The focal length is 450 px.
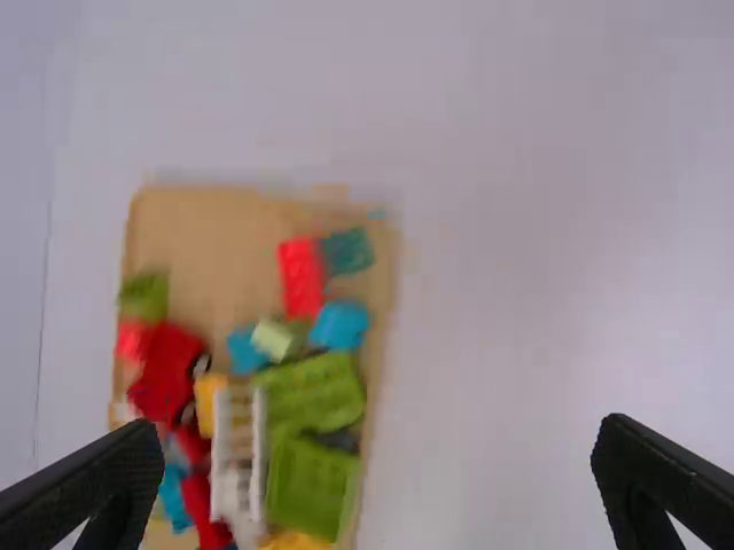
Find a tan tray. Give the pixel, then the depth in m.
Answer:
(218,228), 0.395 m

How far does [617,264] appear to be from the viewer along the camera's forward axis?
29.6 centimetres

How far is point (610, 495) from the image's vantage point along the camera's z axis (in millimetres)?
89

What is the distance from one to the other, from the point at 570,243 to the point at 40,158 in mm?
520

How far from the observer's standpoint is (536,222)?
1.020 feet

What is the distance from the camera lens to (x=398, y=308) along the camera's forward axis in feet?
1.137

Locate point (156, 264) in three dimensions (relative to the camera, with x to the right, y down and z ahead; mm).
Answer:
(-209, -15, 422)

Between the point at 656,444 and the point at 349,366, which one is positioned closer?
the point at 656,444

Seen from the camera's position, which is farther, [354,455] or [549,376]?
[354,455]

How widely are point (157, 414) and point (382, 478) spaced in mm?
209

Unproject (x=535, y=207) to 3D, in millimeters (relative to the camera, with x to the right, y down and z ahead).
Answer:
(110, -50, 311)

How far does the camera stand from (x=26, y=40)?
45.2 cm

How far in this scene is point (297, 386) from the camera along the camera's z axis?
34.9 centimetres

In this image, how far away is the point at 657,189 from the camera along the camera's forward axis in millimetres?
286

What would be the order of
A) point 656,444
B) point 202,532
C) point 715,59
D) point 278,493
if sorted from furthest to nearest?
point 202,532, point 278,493, point 715,59, point 656,444

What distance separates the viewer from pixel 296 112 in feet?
1.204

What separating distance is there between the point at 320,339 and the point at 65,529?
0.884 ft

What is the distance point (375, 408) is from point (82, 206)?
362 millimetres
